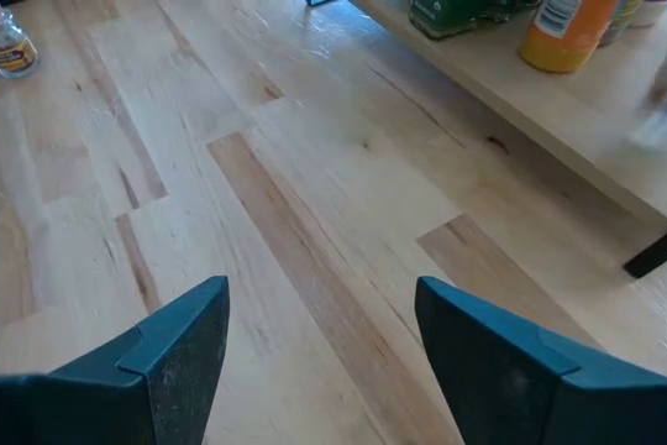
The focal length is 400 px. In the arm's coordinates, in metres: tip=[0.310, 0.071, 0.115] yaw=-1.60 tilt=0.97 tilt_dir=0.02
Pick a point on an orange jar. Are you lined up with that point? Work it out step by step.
Orange jar: at (568, 25)
Where the gripper would land, going straight down: (323, 398)
Offset right in the picture ≈ 0.173 m
Offset up in the picture ≈ 0.215 m
Picture right, in the arm's axes = (cos(yaw), sin(yaw)) = (cos(-1.60), sin(-1.60)) = (-0.029, -1.000)
Picture up, in the arm's axes = (-sin(yaw), cos(yaw)) = (1.000, -0.029)
Move = offset right × picture right + offset up × picture up = 0.173 × (-0.029, -1.000) + 0.215 × (1.000, -0.029) = (0.210, -0.179) m
Goal = tip + move = (0.310, 0.071) + (0.210, -0.179) = (0.520, -0.108) m
Distance to move = √(0.210² + (-0.179)²) = 0.276 m
Lined up (within 0.02 m)? 0.276 ≥ 0.02, so no
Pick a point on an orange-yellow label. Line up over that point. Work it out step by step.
Orange-yellow label: at (14, 59)
Where the gripper would land, going straight down: (323, 398)
Offset right in the picture ≈ -0.289 m
Offset up in the picture ≈ 0.309 m
Picture right, in the arm's axes = (cos(yaw), sin(yaw)) = (cos(-1.60), sin(-1.60)) = (-0.029, -1.000)
Picture up, in the arm's axes = (-sin(yaw), cos(yaw)) = (1.000, -0.029)
Move = offset right × picture right + offset up × picture up = -0.289 × (-0.029, -1.000) + 0.309 × (1.000, -0.029) = (0.317, 0.280) m
Goal = tip + move = (0.310, 0.071) + (0.317, 0.280) = (0.627, 0.351) m
Distance to move = √(0.317² + 0.280²) = 0.423 m
Already lined up (within 0.02 m)? 0.423 ≥ 0.02, so no
